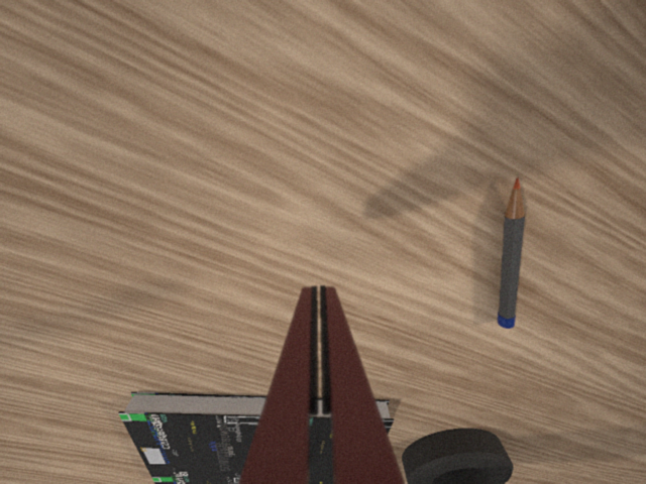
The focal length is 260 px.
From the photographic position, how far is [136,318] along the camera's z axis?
14.6 cm

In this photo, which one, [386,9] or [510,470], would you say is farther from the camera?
[510,470]

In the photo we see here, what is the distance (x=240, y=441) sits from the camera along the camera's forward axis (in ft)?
0.622

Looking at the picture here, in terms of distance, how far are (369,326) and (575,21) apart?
0.501ft

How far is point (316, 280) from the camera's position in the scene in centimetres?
13.7

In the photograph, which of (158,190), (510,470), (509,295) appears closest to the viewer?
(158,190)

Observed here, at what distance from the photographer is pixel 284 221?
119mm

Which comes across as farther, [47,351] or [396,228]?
[47,351]

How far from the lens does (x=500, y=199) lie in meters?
0.117

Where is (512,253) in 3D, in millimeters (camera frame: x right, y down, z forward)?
(89, 5, 122)

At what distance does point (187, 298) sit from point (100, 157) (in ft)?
0.250

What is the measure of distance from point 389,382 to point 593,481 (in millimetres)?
310

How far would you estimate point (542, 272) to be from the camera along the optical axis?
0.453 feet

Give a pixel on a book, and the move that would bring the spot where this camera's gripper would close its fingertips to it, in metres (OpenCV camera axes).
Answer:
(214, 436), offset (-0.076, 0.122, 0.098)

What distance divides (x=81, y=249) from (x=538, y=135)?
209 millimetres

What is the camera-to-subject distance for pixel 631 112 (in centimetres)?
10.0

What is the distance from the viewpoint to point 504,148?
106mm

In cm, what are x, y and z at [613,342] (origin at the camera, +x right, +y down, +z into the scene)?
(18.8, 6.5, 16.7)

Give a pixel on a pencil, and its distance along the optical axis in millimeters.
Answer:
(511,257), 123 millimeters
